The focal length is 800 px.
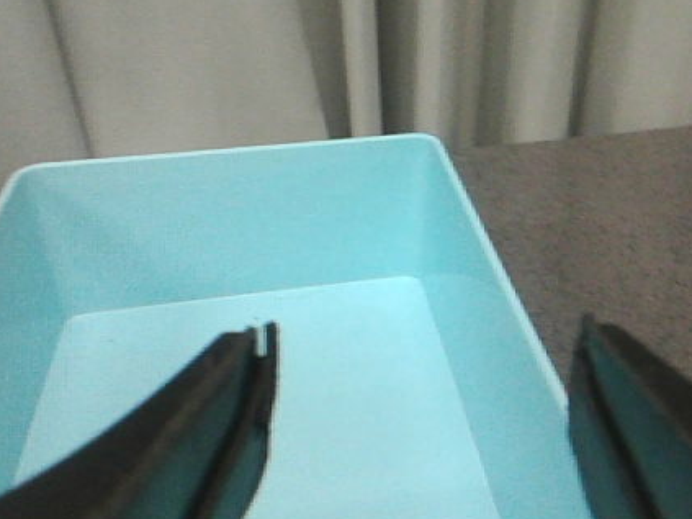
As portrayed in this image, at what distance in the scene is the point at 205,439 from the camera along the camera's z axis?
9.5cm

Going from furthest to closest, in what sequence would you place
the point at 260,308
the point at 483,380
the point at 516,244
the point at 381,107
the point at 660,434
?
1. the point at 381,107
2. the point at 516,244
3. the point at 260,308
4. the point at 483,380
5. the point at 660,434

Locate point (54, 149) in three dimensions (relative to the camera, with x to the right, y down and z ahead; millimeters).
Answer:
(-220, -84, 630)

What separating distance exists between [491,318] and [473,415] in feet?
0.21

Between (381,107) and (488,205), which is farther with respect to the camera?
(381,107)

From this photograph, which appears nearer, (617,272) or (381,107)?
(617,272)

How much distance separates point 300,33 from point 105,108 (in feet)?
0.53

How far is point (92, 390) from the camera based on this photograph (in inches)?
17.68

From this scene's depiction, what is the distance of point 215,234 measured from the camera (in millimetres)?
489

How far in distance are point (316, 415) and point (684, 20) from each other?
0.47 m

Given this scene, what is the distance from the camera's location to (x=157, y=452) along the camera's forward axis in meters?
0.09

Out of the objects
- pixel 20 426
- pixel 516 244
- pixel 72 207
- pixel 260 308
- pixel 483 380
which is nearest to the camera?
pixel 483 380

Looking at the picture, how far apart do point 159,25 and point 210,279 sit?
0.21 m

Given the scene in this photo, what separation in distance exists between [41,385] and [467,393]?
224 mm

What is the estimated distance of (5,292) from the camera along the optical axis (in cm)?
40.6

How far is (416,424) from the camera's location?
415 mm

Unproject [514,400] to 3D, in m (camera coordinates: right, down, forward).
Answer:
(0.070, 0.058, 0.335)

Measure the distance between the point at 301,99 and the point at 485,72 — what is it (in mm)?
174

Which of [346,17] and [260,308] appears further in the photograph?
[346,17]

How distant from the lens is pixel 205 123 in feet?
2.09

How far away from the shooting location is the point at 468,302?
15.88 inches

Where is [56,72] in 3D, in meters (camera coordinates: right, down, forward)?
(-0.210, -0.137, 0.599)

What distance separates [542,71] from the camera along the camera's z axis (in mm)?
662
